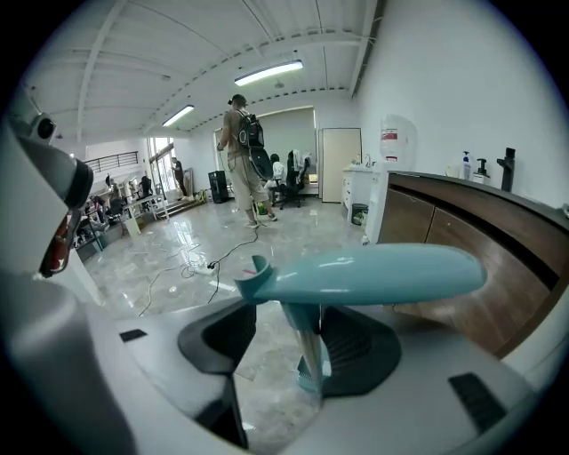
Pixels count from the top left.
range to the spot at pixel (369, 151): 2.11 meters
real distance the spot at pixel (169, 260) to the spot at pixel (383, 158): 2.60 meters
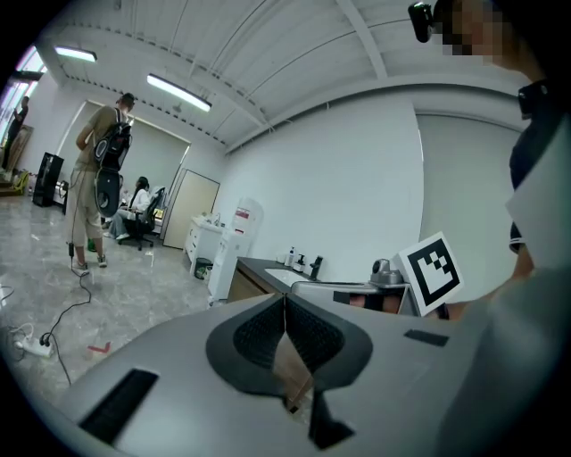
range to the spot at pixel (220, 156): 3.39 meters
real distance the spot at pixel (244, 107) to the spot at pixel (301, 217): 2.08 meters
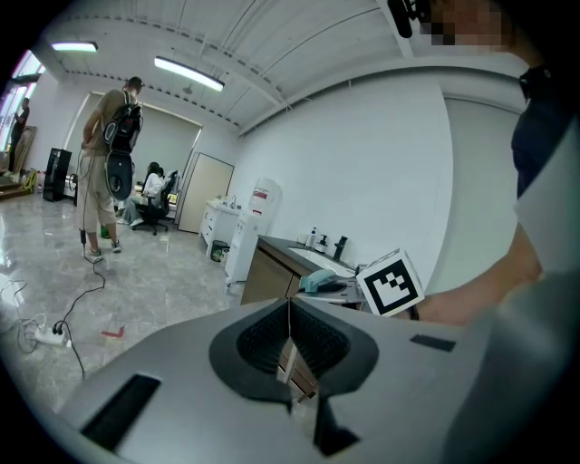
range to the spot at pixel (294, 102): 1.91 meters
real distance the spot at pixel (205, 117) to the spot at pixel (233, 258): 3.64 meters
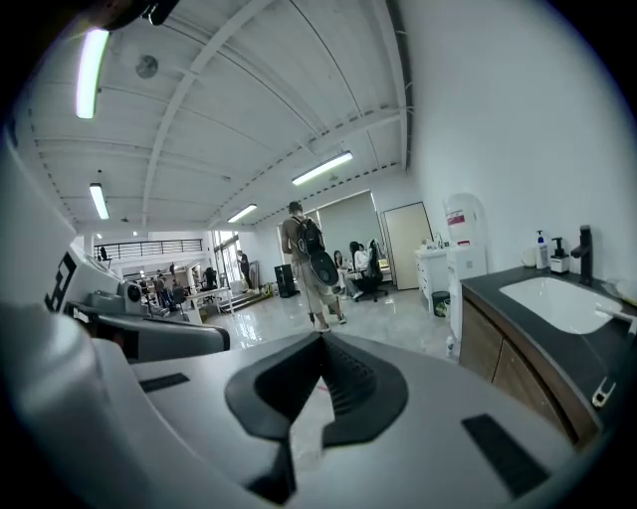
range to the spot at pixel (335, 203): 4.23 meters
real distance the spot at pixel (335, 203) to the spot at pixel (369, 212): 1.04 meters
